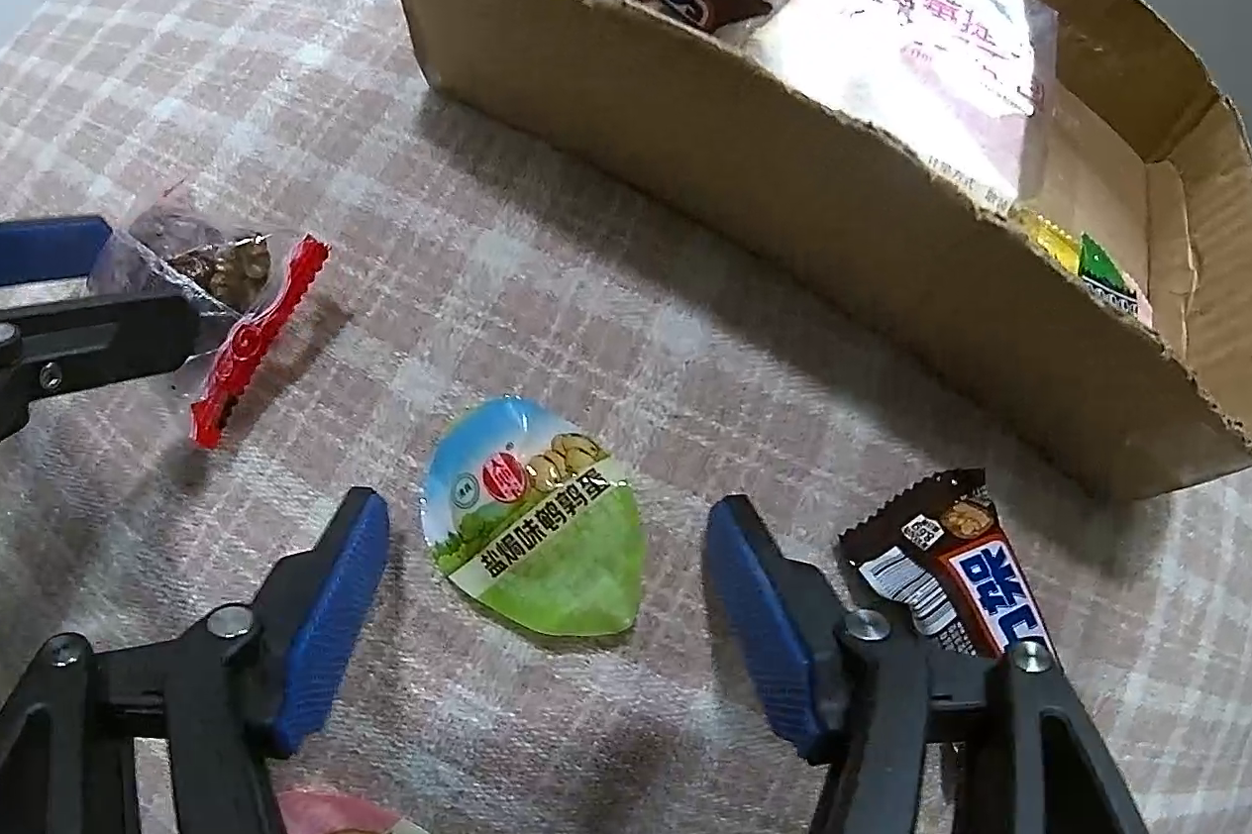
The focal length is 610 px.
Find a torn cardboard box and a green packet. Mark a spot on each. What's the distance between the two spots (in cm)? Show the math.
Torn cardboard box: at (711, 142), depth ≈ 11.7 cm
Green packet: at (529, 508), depth ≈ 11.1 cm
Offset in the image plane ≈ 8.1 cm
Depth offset = 11.7 - 11.1 = 0.6 cm
Straight-line distance = √(offset in the image plane² + depth offset²) = √(8.1² + 0.6²) = 8.1 cm
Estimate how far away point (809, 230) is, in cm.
12.1
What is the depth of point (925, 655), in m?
0.063
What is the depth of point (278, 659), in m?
0.068
